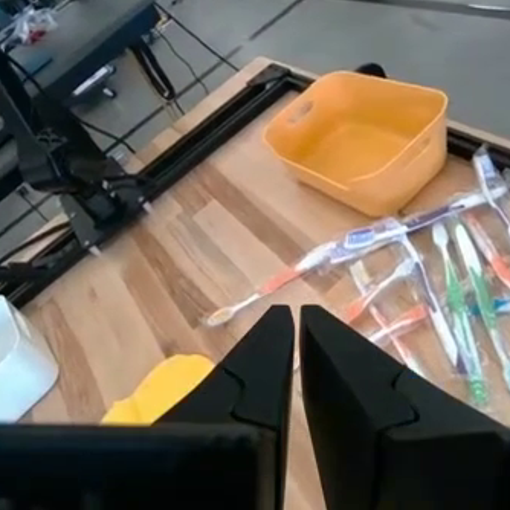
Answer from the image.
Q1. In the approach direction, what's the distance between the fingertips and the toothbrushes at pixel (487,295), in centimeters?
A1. Roughly 28.8 cm

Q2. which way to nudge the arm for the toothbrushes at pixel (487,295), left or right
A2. Right

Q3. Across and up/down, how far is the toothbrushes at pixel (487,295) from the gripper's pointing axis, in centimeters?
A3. 19.7 cm right, 13.8 cm down

